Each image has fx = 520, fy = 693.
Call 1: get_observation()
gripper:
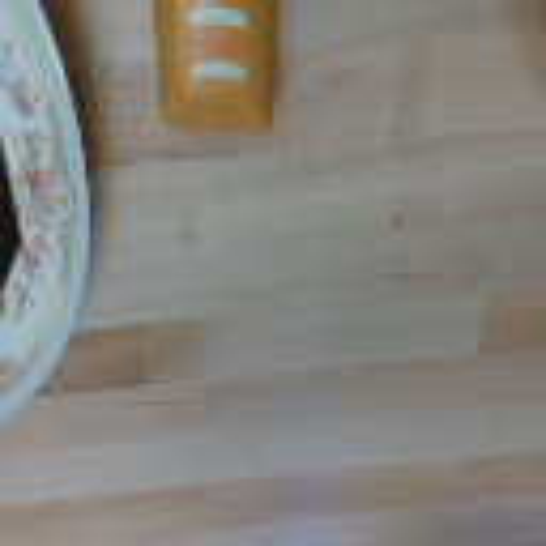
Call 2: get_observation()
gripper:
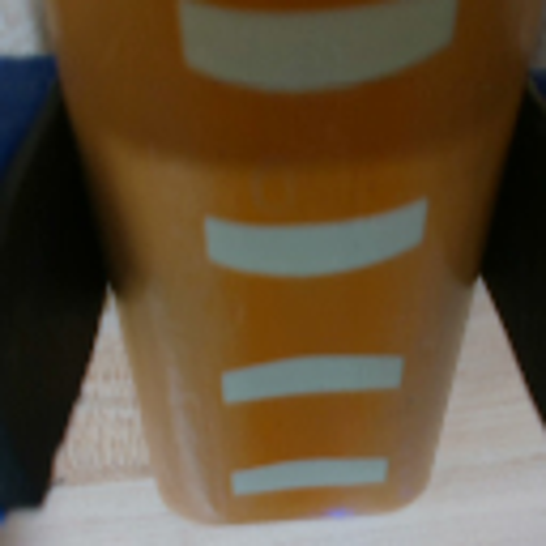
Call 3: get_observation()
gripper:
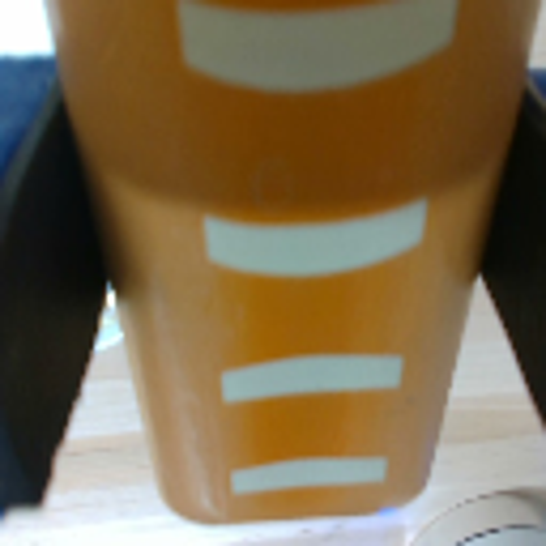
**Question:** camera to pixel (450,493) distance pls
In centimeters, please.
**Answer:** 40.2

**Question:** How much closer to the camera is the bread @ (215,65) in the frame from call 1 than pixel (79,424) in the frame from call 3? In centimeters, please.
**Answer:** 14.8

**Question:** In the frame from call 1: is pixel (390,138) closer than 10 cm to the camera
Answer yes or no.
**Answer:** No.

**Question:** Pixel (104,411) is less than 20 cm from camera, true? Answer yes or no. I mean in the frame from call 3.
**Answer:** No.

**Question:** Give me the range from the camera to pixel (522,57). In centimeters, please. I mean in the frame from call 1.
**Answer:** 24.1

